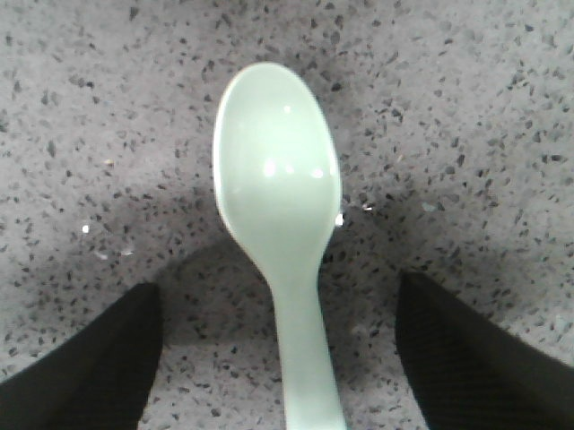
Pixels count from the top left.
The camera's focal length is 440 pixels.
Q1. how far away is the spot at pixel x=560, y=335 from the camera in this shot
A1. About 13.5 cm

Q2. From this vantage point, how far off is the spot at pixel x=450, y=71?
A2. About 12.4 cm

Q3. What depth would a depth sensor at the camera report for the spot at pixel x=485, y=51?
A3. About 12.3 cm

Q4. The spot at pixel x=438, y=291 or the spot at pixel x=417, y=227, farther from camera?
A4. The spot at pixel x=417, y=227

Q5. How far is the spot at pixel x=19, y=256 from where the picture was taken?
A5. About 12.7 cm

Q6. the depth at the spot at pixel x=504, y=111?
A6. About 12.6 cm

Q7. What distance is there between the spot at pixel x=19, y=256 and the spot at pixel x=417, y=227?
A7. About 11.4 cm

